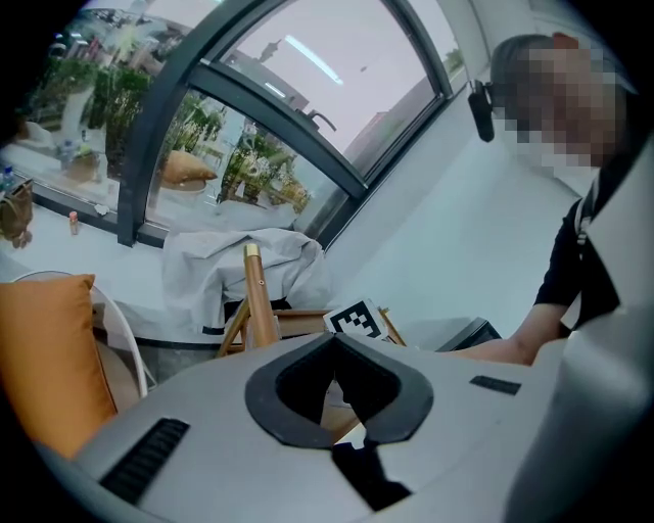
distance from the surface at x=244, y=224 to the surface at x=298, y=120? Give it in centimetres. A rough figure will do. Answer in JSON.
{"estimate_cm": 53}
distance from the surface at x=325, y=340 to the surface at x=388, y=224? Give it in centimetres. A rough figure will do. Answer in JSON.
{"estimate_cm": 66}
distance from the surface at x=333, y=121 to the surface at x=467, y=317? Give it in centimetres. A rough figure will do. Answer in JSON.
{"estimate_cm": 165}
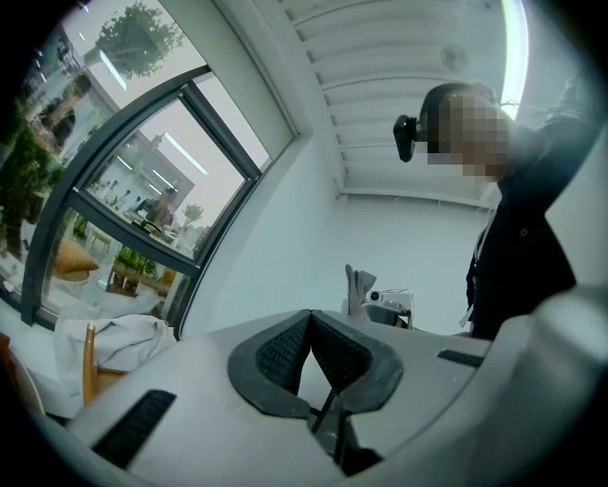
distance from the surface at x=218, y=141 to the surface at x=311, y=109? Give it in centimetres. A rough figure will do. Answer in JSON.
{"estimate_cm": 90}
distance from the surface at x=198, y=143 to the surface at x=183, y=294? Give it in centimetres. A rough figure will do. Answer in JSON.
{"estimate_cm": 97}
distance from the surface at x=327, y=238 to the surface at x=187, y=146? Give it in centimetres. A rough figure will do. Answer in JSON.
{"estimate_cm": 160}
